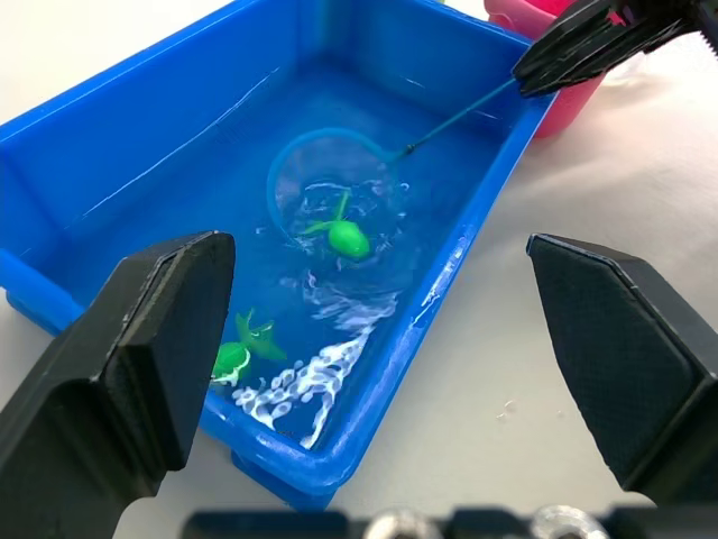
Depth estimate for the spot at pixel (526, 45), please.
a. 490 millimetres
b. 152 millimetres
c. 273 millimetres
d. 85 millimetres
c.

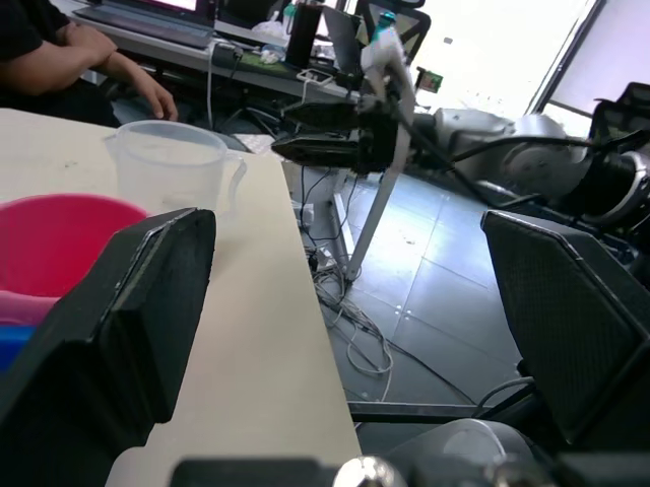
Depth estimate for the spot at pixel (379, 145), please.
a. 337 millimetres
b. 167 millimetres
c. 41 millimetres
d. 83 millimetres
a.

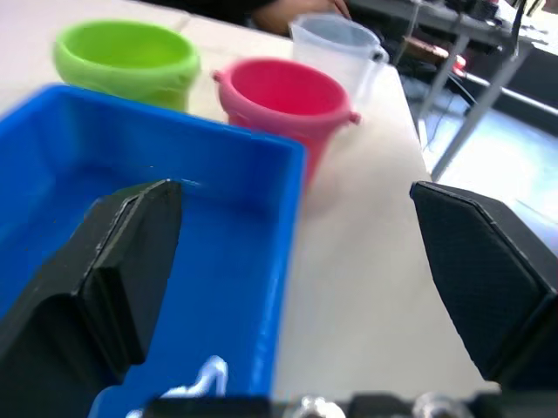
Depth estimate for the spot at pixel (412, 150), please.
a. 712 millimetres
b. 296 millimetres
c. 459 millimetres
c.

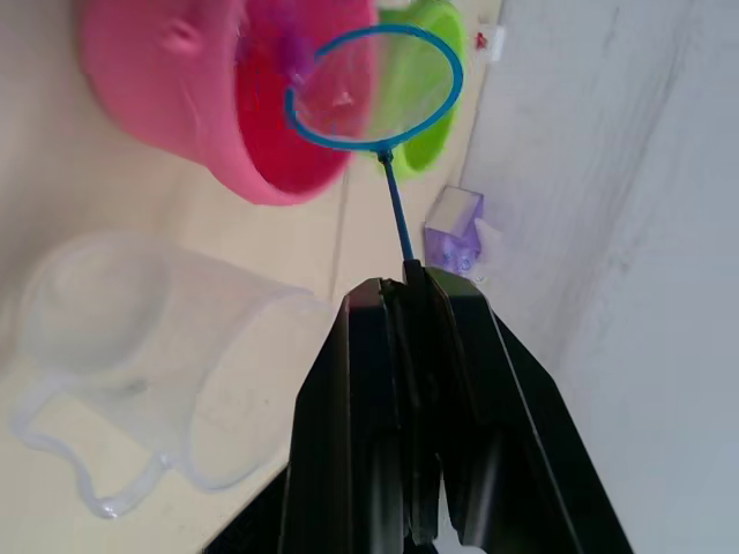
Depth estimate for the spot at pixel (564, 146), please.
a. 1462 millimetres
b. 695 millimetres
b.

